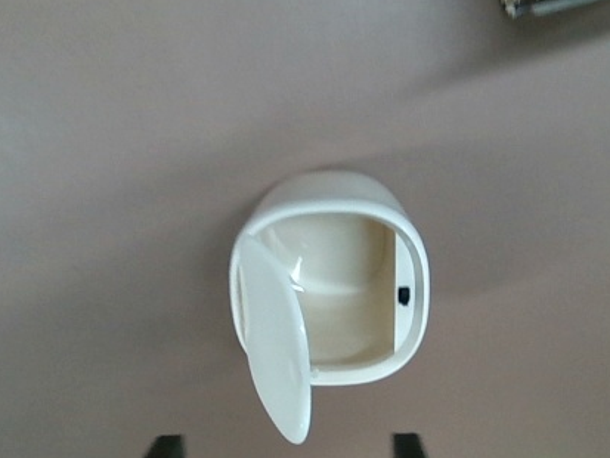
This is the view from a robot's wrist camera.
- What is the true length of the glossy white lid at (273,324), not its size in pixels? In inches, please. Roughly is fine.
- 5 inches
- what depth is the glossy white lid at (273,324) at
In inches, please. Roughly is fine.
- 15 inches
